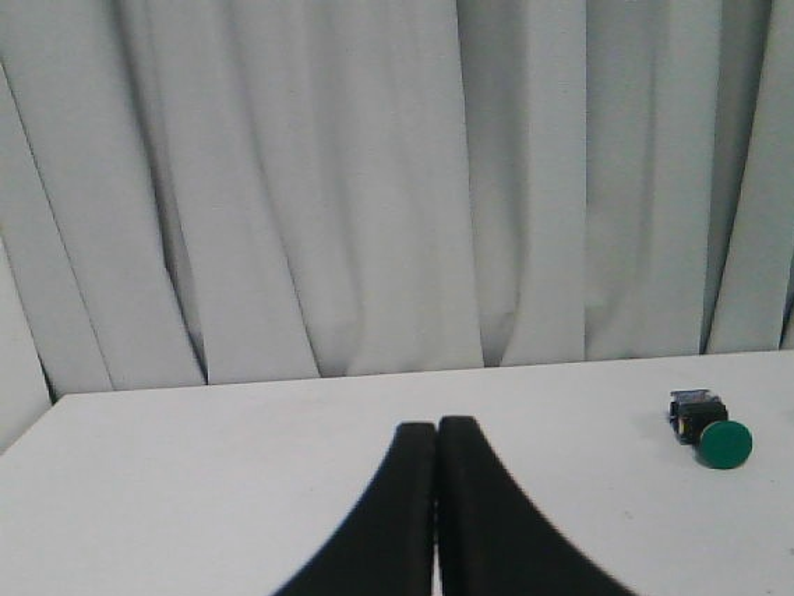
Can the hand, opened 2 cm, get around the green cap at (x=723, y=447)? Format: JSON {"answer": false}
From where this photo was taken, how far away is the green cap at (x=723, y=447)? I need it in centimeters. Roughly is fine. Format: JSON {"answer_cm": 51}
